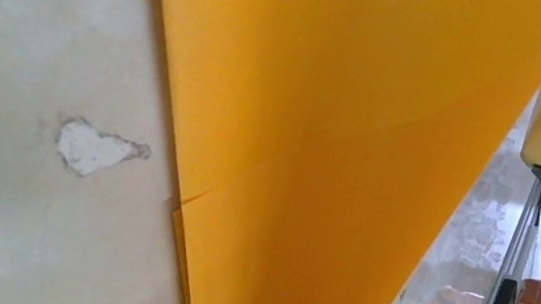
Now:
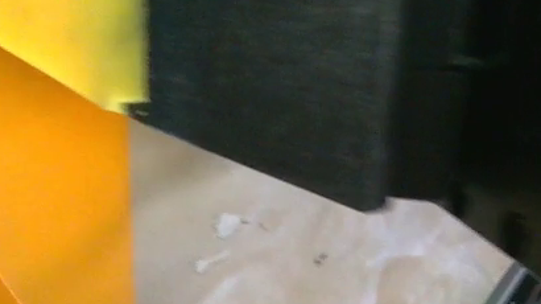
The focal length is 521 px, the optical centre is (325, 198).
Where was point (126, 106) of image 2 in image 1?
moved
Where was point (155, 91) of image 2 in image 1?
moved
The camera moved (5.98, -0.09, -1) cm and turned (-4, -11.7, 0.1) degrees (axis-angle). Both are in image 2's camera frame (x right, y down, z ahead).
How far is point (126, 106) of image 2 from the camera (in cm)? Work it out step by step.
In image 1: it moved, so can't triangulate
Depth by eye ≈ 6.2 cm
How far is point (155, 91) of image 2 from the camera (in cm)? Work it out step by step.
In image 1: it moved, so can't triangulate
Depth by eye ≈ 6.2 cm
